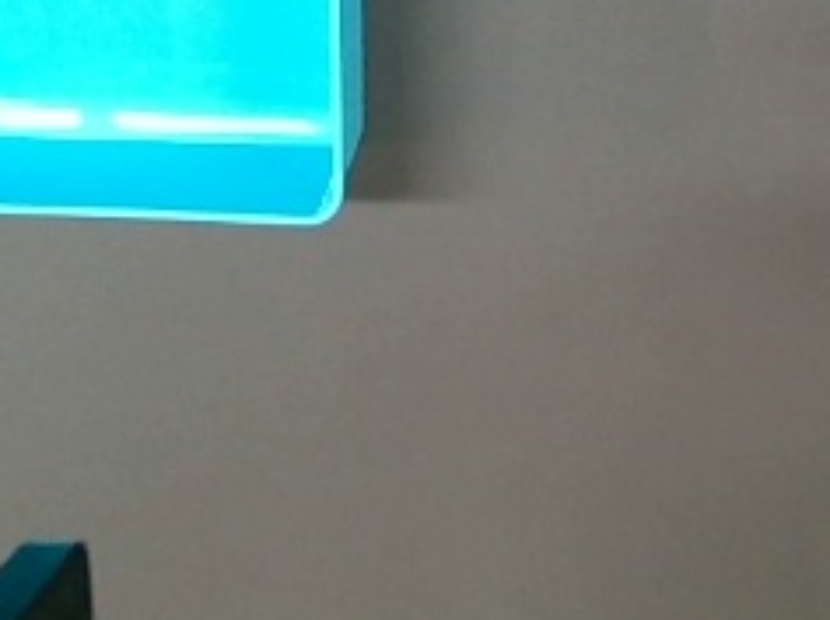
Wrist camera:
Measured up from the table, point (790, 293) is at 0.0 in.
